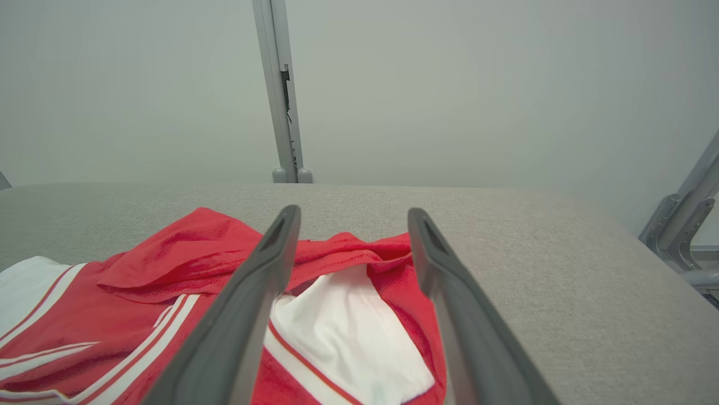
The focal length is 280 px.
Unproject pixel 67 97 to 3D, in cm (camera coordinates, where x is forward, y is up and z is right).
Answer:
(67.4, 26.5, -75.0)

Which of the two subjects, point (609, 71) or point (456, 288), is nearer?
point (456, 288)

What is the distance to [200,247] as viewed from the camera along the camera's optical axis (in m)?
0.26

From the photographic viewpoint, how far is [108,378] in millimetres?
162

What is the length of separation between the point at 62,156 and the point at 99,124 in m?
0.21

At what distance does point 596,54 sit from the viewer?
536 mm

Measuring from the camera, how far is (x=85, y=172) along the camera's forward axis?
0.80 m

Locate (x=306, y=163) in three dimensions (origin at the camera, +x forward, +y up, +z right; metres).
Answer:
(0.734, 0.095, -0.135)

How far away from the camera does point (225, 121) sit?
0.68 m

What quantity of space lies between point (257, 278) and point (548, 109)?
0.73m

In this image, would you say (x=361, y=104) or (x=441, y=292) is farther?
(x=361, y=104)

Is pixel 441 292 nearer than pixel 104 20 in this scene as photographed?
Yes

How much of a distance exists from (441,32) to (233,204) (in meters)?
0.51

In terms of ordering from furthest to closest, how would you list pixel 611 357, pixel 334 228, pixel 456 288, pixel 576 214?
pixel 576 214 → pixel 334 228 → pixel 611 357 → pixel 456 288

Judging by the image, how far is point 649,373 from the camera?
0.18m

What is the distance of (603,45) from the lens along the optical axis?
527mm

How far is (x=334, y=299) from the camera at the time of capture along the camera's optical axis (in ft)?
0.71

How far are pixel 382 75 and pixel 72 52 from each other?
0.73 m

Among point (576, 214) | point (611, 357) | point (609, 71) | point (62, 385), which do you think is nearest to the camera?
point (62, 385)

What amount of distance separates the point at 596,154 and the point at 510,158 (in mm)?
203

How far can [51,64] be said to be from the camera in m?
0.63

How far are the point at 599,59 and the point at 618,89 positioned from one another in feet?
0.28

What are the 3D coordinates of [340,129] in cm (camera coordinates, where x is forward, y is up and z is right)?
(67.4, 17.1, -4.1)
